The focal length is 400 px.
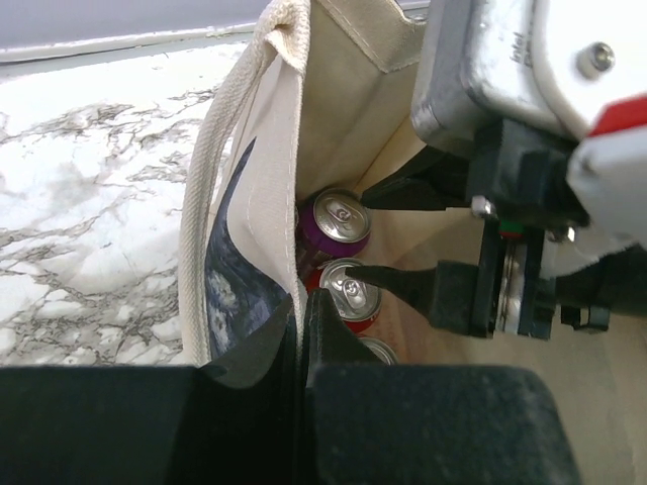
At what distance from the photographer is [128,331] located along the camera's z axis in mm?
366

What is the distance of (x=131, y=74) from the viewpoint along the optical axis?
480 millimetres

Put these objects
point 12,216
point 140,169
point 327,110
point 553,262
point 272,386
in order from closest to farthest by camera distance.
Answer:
point 272,386, point 553,262, point 327,110, point 12,216, point 140,169

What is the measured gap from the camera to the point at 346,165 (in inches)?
12.87

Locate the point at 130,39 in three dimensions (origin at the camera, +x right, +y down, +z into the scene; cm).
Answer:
(-25.0, -26.5, 49.9)

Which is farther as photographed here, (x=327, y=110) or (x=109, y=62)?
(x=109, y=62)

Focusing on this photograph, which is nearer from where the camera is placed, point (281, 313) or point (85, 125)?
point (281, 313)

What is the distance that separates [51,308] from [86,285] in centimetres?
3.4

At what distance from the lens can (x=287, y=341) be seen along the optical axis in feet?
0.306

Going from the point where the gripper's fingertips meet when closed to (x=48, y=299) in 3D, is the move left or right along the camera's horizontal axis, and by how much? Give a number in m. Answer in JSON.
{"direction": "left", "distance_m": 0.248}

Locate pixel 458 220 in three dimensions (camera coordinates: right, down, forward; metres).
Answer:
(0.088, -0.018, 0.266)

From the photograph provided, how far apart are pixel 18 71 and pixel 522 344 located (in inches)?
22.42

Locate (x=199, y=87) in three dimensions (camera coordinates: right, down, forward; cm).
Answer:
(-16.2, -20.3, 49.9)

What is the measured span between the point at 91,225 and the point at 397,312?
0.312m

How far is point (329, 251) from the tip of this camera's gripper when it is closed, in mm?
191

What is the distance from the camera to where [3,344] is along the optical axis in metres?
0.336

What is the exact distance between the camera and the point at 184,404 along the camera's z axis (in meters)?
0.031

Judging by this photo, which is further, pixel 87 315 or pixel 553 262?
pixel 87 315

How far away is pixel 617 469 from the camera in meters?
0.184

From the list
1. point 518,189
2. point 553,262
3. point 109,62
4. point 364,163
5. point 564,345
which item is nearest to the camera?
point 518,189

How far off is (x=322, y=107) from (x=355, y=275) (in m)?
0.104

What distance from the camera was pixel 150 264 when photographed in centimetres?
39.6

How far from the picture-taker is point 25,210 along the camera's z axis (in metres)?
0.383

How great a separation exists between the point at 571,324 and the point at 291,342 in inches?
5.18

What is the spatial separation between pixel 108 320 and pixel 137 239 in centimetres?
8.5

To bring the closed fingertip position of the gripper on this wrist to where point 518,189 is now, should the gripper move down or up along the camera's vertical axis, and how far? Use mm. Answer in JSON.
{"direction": "up", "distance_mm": 32}

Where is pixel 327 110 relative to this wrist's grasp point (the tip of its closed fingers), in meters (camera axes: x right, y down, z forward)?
(0.007, -0.103, 0.095)
